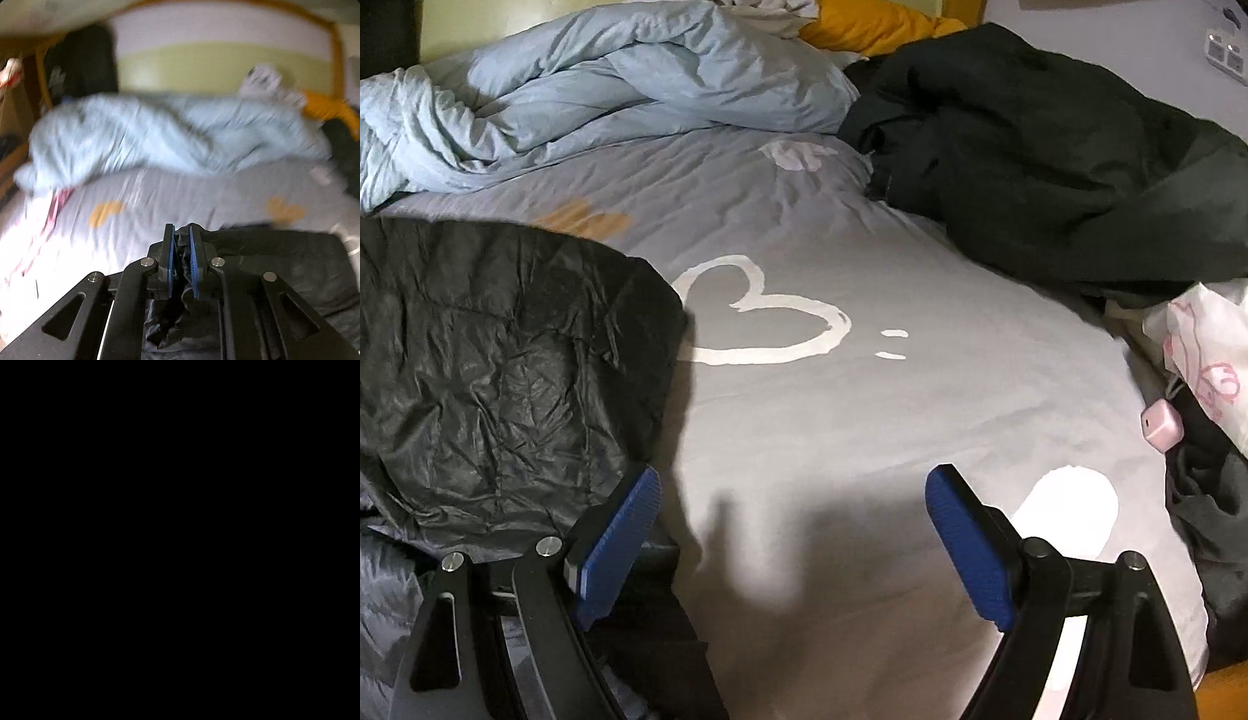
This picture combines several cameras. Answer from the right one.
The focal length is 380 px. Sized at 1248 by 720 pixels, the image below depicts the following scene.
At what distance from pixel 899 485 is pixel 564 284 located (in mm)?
213

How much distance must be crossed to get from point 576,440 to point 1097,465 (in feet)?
0.989

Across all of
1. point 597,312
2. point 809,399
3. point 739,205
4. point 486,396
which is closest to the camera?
point 486,396

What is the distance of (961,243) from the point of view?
1.104 ft

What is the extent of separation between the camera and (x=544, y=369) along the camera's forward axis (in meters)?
0.151

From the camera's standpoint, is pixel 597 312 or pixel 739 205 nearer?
pixel 597 312

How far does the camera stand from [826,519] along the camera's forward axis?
0.175 m

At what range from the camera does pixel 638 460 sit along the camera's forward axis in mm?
150

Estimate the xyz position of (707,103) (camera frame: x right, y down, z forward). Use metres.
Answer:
(-0.147, -0.400, 0.484)

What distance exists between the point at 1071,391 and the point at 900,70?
1.076ft

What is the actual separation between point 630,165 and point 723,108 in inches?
6.99

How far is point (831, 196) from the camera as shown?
415 millimetres

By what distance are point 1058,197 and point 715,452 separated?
0.300m

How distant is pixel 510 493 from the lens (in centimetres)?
12.5

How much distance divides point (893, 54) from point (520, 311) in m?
0.400

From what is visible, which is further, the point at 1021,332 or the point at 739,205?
the point at 739,205

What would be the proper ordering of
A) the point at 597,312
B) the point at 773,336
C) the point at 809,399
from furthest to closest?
the point at 773,336, the point at 809,399, the point at 597,312

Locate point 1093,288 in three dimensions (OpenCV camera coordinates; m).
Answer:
(0.262, -0.066, 0.270)

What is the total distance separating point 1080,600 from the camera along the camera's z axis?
0.054 m

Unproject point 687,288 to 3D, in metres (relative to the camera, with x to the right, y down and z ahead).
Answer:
(-0.089, -0.055, 0.282)

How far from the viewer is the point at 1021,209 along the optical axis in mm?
258

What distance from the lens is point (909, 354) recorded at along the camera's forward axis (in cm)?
25.0
